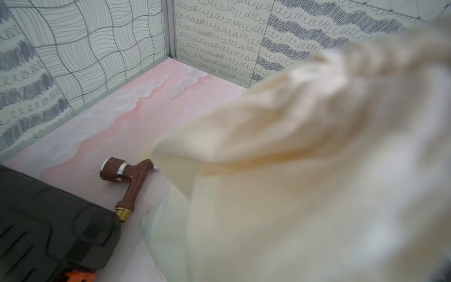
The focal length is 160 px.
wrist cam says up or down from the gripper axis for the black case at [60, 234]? I'd say down.
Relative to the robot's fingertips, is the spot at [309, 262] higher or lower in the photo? The spot at [309, 262] is lower in the photo.
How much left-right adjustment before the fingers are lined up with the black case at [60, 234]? 17.1 centimeters to the left or so.
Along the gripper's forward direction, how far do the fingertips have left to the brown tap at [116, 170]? Approximately 15.2 centimeters.
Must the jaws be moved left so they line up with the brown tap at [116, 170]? yes
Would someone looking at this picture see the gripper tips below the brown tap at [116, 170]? Yes.
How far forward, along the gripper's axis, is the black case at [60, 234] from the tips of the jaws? Something like 4.3 centimeters.
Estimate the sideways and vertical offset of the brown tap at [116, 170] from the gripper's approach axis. Move the gripper 17.8 centimeters to the left and 8.0 centimeters down.
